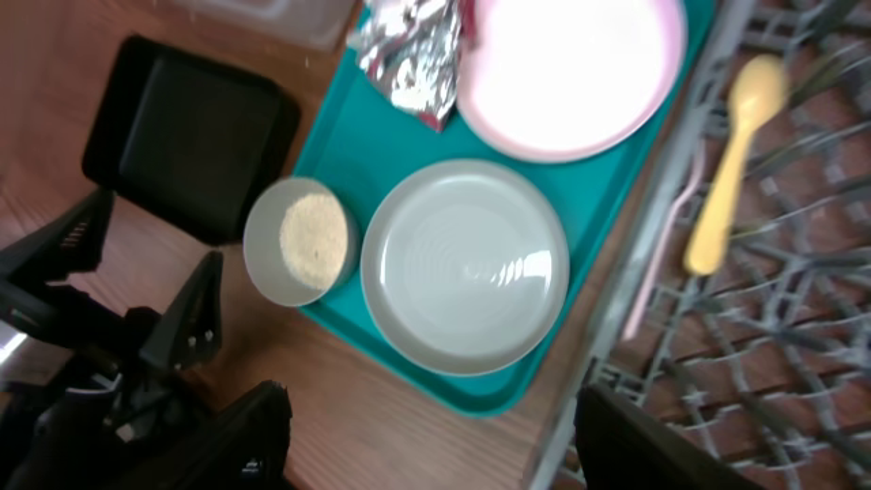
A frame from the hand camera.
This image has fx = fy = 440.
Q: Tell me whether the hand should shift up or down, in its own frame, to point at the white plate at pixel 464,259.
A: down
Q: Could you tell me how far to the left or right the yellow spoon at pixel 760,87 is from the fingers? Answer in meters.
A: right: 0.219 m
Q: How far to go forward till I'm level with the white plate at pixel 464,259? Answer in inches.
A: 11.3 in
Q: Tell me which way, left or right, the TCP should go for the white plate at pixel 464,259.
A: right
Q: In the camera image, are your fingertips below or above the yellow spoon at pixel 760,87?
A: below
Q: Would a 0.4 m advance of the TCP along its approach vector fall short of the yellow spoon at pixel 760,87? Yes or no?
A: no
